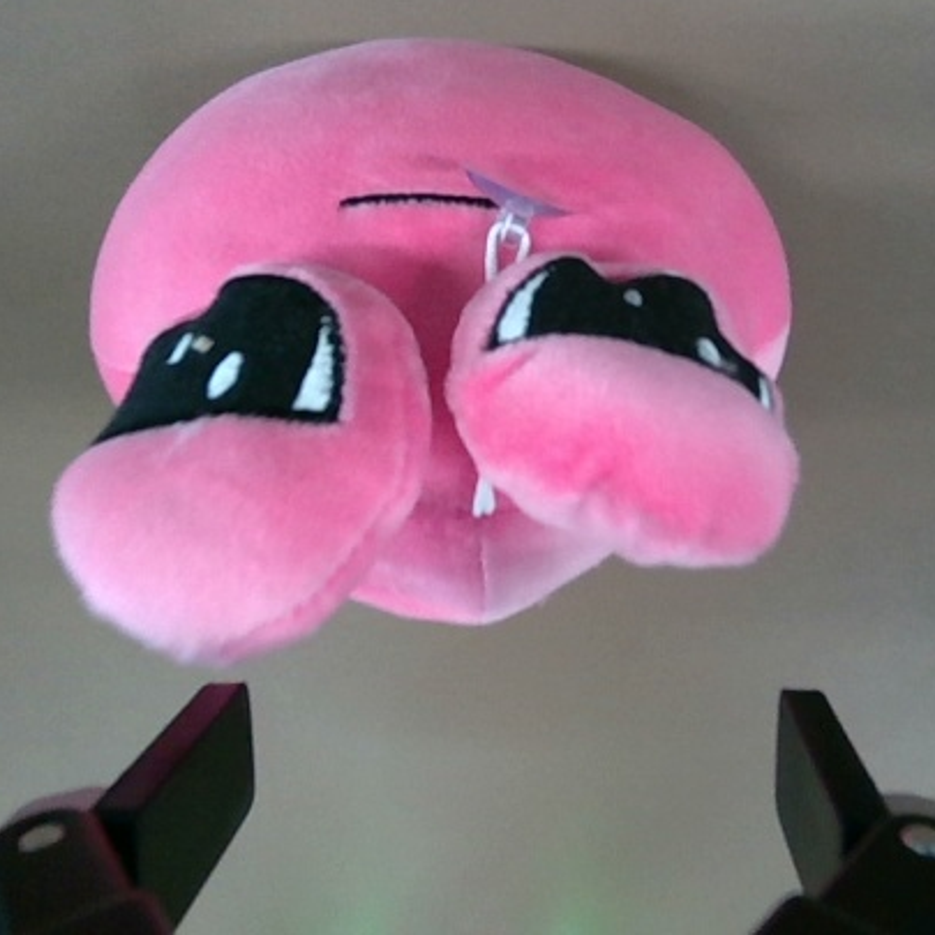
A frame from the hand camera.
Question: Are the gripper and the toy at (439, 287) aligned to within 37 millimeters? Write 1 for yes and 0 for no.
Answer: 0

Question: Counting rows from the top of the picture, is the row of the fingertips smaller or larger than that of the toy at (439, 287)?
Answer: The row number is larger for the fingertips.

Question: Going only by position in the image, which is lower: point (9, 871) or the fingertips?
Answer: Point (9, 871) is lower in the image.

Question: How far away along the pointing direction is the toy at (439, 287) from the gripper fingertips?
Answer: Around 0.013 meters to go.

